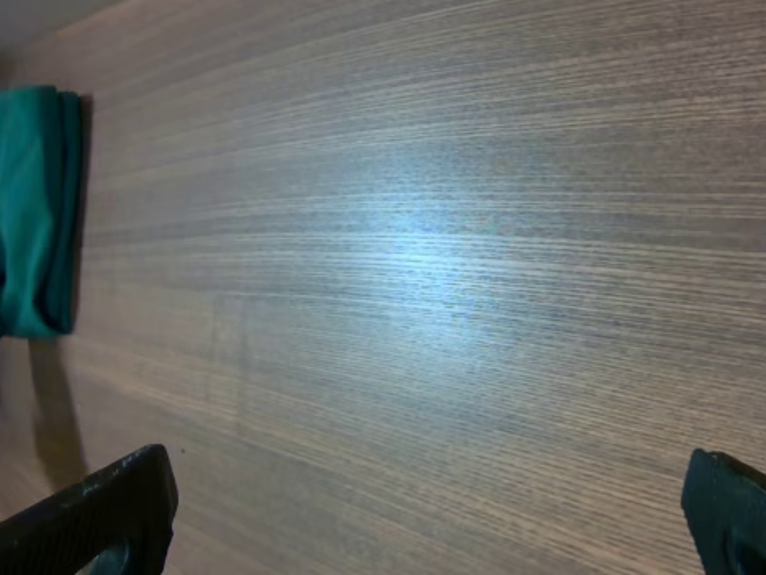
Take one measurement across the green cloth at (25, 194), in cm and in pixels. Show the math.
Physical size ≈ 24.6 cm
Edges: (18, 90), (36, 337)
Size in the image = √((36 − 18)² + (337 − 90)²) = 248 px
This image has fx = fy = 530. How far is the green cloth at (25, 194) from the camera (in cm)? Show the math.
Depth = focal length × physical size / size in the image = 530 × 24.6 / 248 = 52.6 cm
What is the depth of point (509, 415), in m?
0.27
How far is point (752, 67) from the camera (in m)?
0.22
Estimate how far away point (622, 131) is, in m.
0.25
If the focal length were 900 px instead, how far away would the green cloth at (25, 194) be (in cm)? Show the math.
Depth = focal length × physical size / size in the image = 900 × 24.6 / 248 = 89.3 cm
